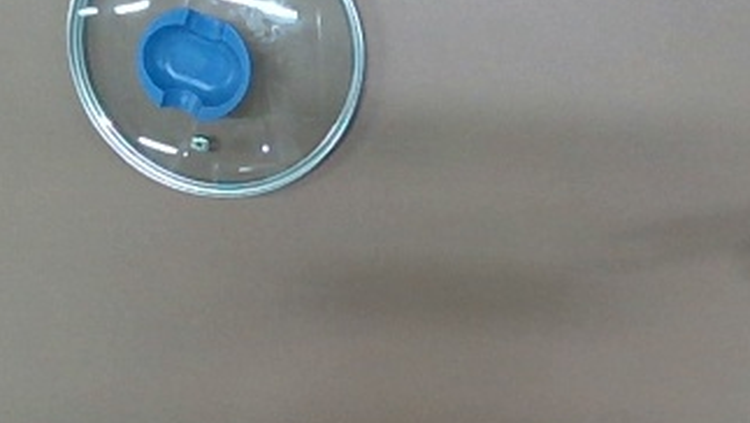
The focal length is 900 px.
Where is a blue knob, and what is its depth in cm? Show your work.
Location: (193, 52)
Opposite edges: (139, 45), (249, 83)
Size in the image = √((249 − 139)² + (83 − 45)²) = 116 px
Real size ≈ 6.4 cm
Distance = focal length × real size / size in the image = 900 × 6.4 / 116 = 49.7 cm
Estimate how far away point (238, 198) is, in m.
0.554
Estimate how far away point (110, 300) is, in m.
0.574
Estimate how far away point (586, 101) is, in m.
0.535
